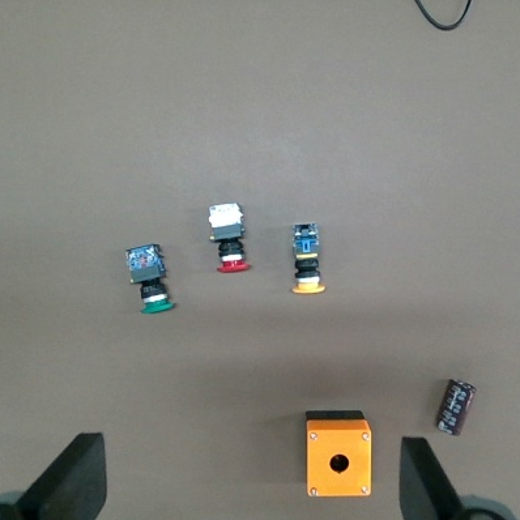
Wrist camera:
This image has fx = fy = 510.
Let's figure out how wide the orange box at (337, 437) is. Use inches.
2.8 in wide.
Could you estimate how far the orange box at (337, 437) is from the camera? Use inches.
22.5 in.
